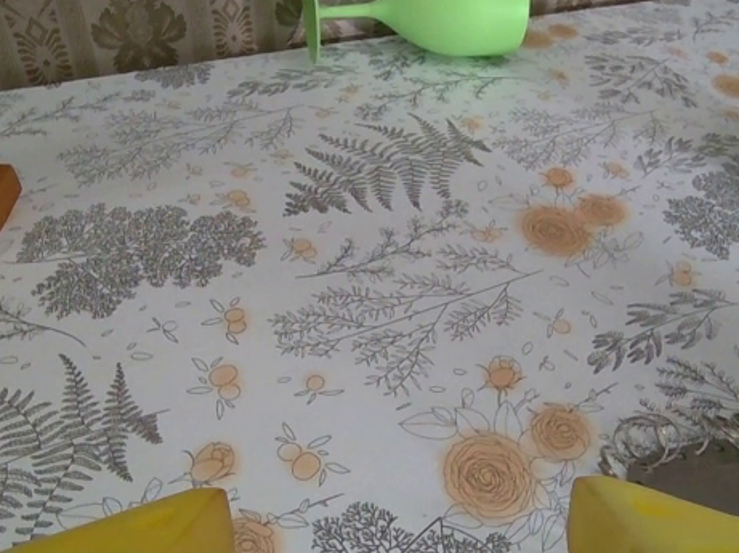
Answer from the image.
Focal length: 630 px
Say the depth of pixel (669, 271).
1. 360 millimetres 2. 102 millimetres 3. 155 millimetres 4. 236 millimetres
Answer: 1
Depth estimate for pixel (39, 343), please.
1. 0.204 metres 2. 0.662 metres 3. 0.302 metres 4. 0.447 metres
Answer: 3
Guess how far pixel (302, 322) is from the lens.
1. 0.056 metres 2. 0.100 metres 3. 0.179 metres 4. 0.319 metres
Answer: 4
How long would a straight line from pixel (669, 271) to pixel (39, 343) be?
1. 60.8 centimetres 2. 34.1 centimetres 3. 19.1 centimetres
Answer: 2
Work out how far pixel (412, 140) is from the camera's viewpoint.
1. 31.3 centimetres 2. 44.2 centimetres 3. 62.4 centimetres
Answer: 2
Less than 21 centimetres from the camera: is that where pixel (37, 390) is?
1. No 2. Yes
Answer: 1
